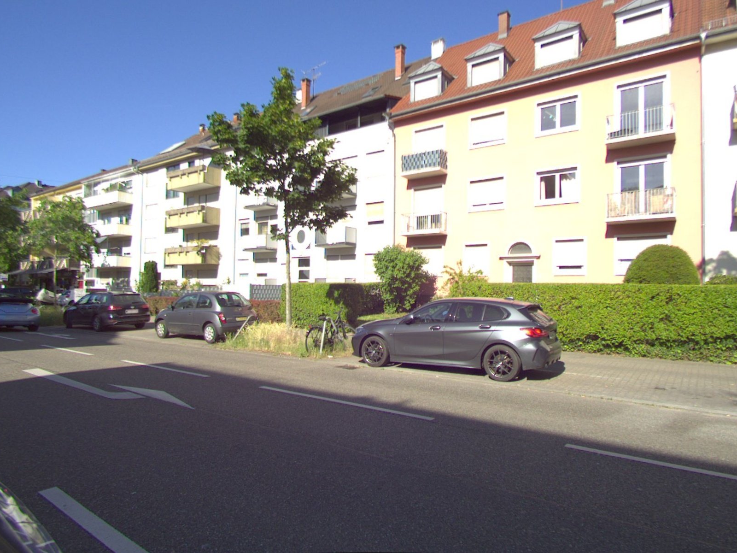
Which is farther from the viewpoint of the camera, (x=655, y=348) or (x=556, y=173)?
(x=556, y=173)

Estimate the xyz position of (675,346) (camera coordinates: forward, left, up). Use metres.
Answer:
(10.47, -7.04, -1.56)

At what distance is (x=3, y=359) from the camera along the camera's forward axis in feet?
32.3

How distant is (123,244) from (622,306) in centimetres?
4148

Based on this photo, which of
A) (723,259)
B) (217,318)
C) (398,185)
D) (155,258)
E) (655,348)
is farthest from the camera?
(155,258)

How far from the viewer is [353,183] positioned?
518 inches

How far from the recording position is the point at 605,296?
36.6 feet

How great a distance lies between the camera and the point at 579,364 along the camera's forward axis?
10044mm

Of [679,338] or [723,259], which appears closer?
[679,338]

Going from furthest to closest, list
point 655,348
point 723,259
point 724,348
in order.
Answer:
point 723,259
point 655,348
point 724,348

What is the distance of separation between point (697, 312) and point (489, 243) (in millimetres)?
11283

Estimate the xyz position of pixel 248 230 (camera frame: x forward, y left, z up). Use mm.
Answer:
(31371, 8195, 3054)

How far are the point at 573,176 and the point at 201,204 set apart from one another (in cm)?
2619

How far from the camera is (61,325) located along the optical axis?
19.0m

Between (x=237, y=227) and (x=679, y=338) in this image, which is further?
(x=237, y=227)

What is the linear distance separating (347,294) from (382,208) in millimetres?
9799

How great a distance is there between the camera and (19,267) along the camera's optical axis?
52.1 meters

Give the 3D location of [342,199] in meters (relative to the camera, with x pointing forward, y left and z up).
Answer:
(12.36, 0.69, 2.02)

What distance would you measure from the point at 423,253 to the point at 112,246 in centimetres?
3264

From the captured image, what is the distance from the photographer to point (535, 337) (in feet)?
25.8

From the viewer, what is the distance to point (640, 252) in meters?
17.6

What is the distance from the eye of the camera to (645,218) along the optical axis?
16.7 metres

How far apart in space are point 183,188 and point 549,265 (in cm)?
2614
